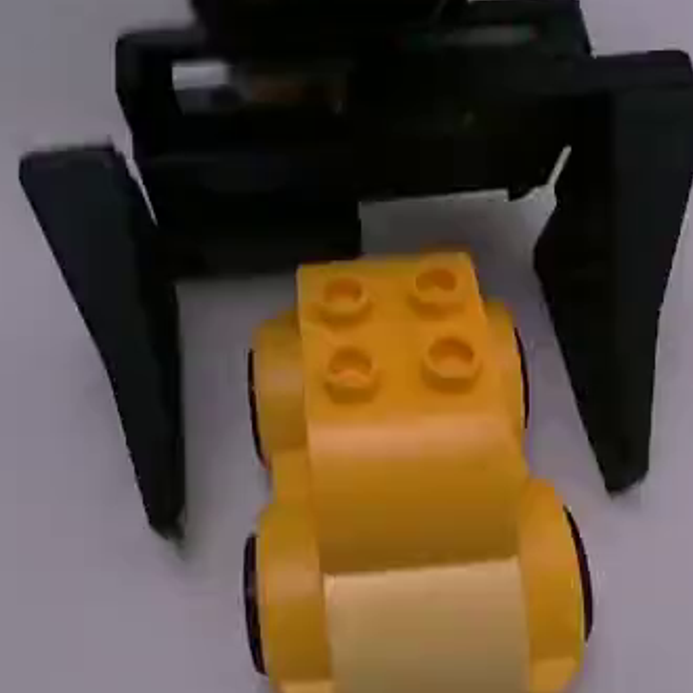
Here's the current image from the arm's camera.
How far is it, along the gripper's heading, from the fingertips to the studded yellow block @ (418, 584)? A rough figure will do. ~0.03 meters
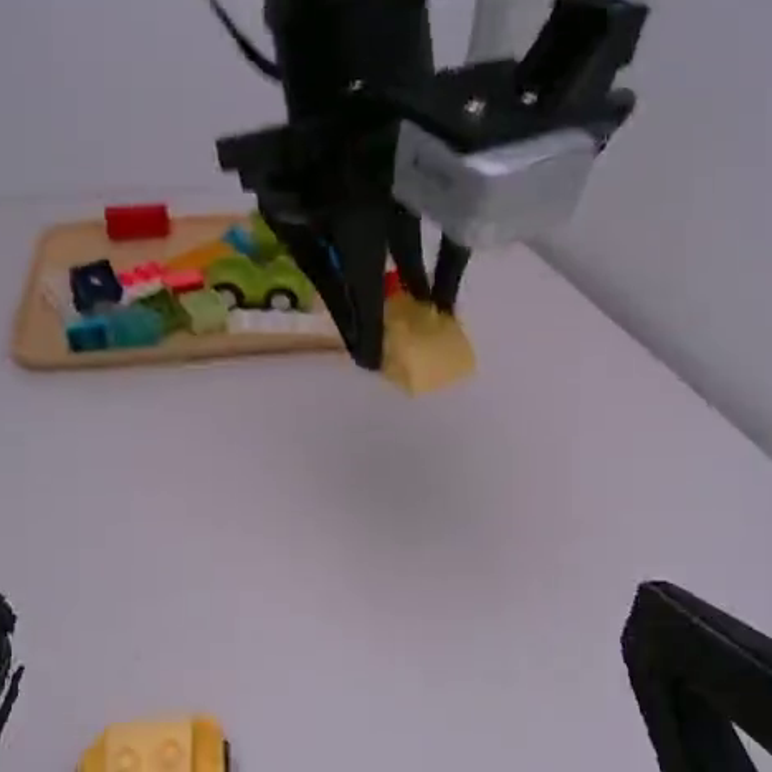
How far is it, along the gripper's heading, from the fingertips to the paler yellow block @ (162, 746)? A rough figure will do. ~0.09 meters
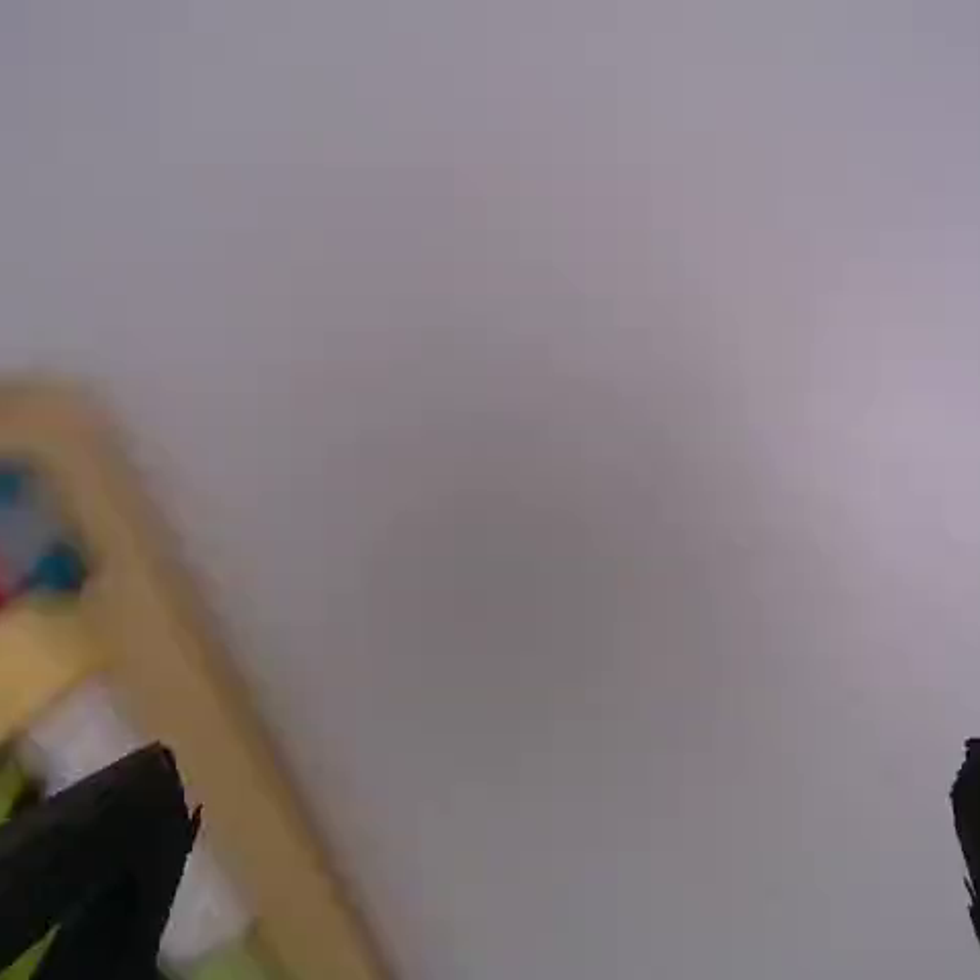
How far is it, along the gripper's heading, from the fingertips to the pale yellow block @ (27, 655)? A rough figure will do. ~0.14 meters
